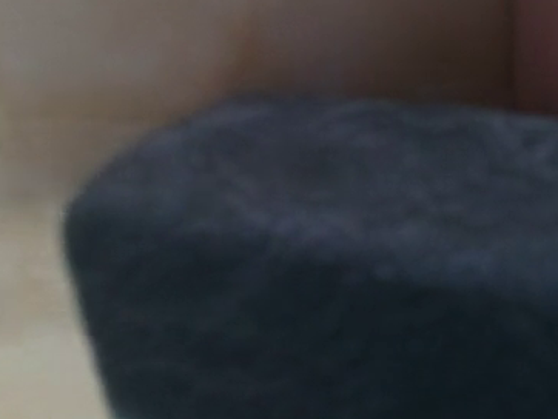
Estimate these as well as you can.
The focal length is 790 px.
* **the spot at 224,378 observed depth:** 2.8 in
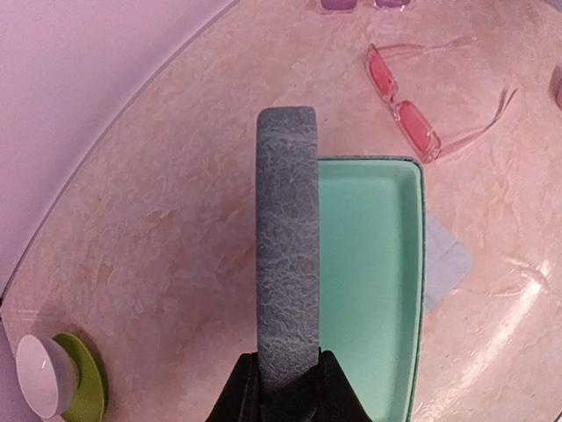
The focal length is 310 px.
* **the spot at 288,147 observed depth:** 3.3 in
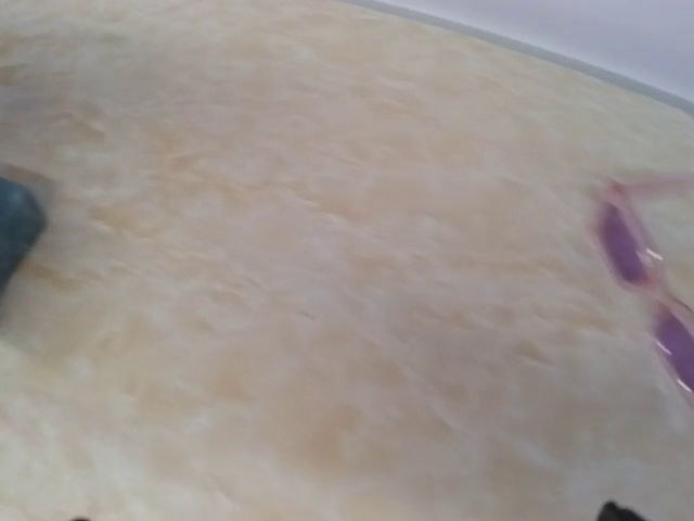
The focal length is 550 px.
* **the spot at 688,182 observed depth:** 14.4 in
